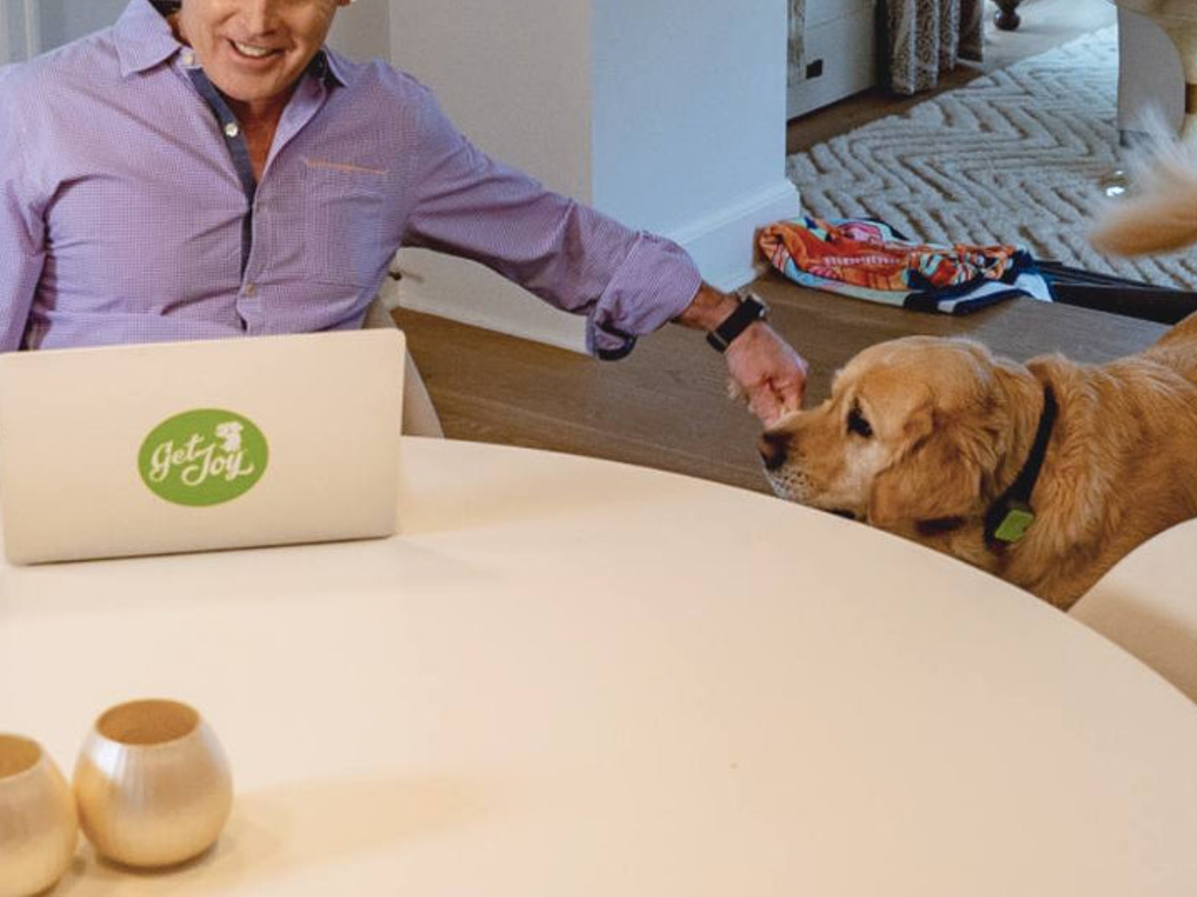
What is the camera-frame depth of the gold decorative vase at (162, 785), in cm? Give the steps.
Opposite edges: (152, 698), (152, 872)
Actual size parallel to the image plane ~ 10.0 cm
Size in pixels = 872 - 698 = 174 px
Focal length ~ 2400 px
Distance from the camera = focal length * actual size / size in pixels = 2400 * 10.0 / 174 = 137.9 cm
